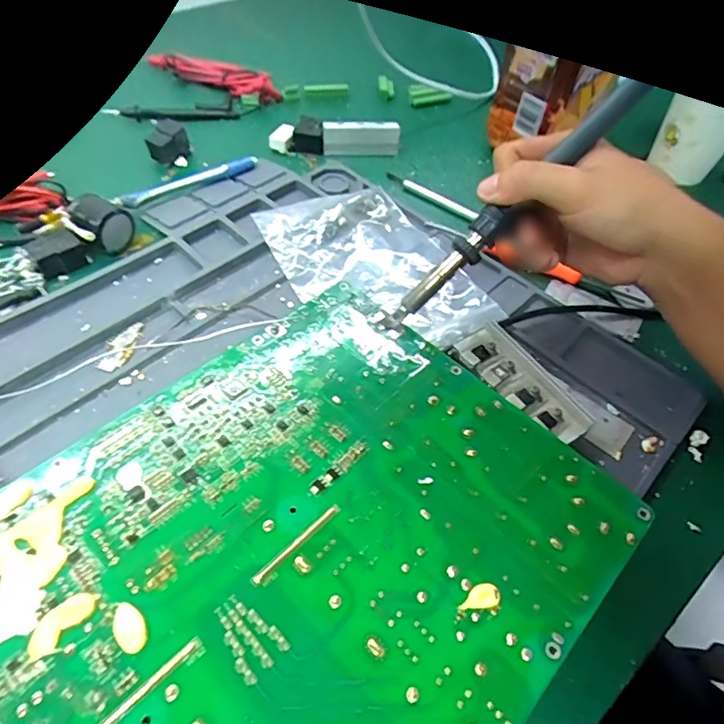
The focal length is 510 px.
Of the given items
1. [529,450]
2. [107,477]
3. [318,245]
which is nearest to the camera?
[107,477]

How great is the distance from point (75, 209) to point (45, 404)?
0.500 ft

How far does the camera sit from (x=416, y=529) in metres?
0.231

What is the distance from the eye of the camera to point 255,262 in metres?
0.382

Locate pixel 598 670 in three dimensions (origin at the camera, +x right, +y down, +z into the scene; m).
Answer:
(0.109, 0.142, 0.234)

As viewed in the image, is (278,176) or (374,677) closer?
(374,677)

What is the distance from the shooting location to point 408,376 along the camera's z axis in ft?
0.932

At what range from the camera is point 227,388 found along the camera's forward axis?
27.2cm

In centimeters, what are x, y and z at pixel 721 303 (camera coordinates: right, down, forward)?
(19.3, -3.2, 27.2)

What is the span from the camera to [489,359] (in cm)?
32.0

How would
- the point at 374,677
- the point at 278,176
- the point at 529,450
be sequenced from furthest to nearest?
the point at 278,176
the point at 529,450
the point at 374,677

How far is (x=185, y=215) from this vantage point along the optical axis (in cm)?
40.1

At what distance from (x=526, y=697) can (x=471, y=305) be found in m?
0.234

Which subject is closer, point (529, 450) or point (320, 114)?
point (529, 450)

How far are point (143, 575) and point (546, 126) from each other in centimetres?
43.6

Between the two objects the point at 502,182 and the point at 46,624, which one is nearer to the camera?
the point at 46,624

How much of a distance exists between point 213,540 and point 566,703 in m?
0.172

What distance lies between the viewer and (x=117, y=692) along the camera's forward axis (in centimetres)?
18.5

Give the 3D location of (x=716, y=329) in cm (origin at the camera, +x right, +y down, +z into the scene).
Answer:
(19.9, -1.8, 28.5)

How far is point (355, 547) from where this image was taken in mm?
225

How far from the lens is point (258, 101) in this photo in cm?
52.3

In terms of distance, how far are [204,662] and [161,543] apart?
5.2 cm

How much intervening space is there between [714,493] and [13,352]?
43.2cm
